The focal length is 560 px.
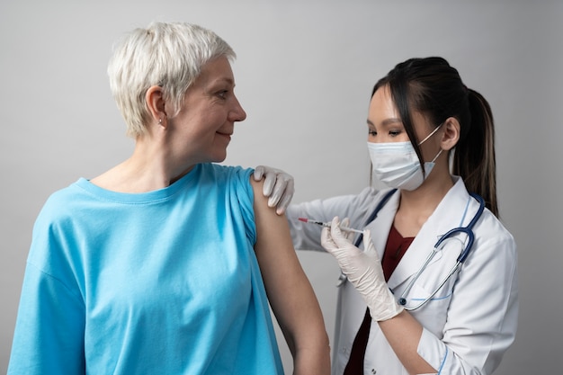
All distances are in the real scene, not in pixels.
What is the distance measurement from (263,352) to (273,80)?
4.99ft

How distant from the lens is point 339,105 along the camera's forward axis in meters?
2.54

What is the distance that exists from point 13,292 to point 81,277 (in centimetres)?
159

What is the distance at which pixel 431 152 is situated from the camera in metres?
1.64

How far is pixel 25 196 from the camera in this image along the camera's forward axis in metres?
2.54

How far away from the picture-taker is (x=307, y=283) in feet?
4.46

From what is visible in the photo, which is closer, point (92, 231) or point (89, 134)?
point (92, 231)

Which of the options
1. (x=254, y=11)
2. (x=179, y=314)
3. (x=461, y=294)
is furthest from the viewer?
(x=254, y=11)

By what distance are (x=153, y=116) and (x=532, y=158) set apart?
1.93m

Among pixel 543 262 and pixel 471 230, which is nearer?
pixel 471 230

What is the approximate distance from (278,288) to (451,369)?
540 mm

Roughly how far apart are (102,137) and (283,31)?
0.95 meters

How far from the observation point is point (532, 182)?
2.57 meters

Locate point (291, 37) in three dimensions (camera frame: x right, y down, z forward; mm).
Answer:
(47, -676, 2514)

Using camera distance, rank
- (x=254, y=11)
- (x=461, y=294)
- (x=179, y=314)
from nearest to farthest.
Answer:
(x=179, y=314) → (x=461, y=294) → (x=254, y=11)

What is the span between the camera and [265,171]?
1460 millimetres

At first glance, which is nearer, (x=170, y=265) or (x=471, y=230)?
(x=170, y=265)

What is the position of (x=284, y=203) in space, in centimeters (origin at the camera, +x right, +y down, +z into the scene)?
(1, 4, 139)

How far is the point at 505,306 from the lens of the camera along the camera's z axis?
1.54 metres

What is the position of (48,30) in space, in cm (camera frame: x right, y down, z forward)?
(-103, -69, 246)

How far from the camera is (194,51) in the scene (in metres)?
1.24

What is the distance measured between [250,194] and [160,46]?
403 millimetres

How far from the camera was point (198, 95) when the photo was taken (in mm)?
1266
